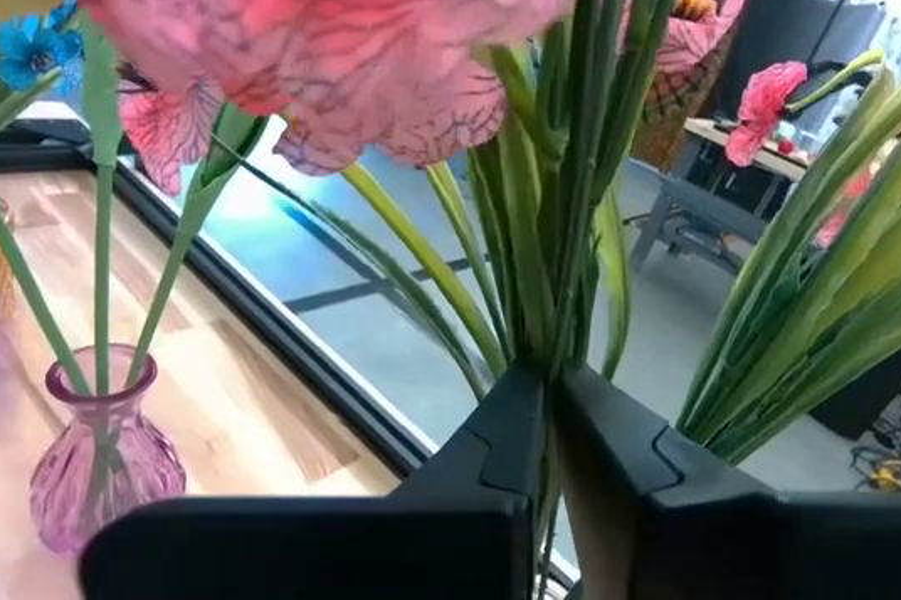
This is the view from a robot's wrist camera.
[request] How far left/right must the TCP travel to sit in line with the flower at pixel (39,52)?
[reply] 24.5 centimeters left
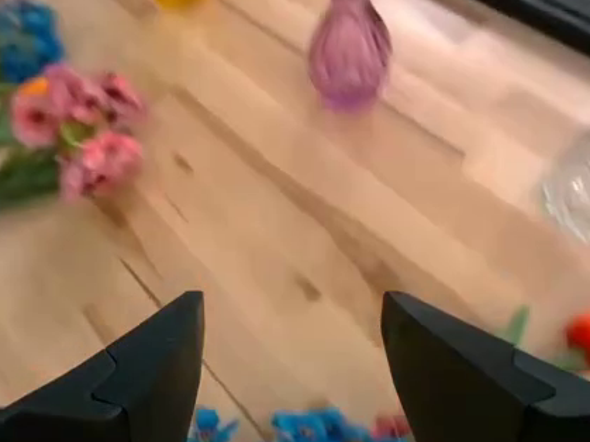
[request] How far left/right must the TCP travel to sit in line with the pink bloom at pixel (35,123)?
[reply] 16.6 centimeters left
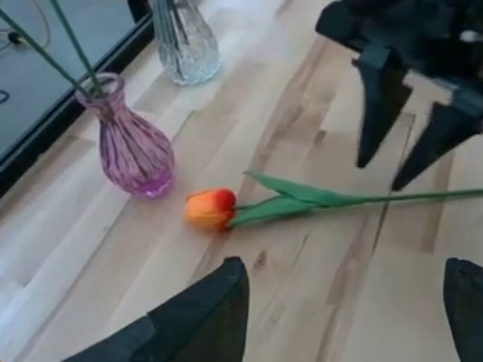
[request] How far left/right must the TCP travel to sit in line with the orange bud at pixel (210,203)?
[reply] 9.0 centimeters left
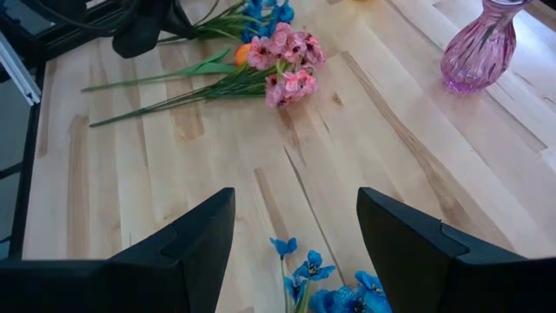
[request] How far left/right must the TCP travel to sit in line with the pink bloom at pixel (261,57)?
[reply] 2.8 centimeters left
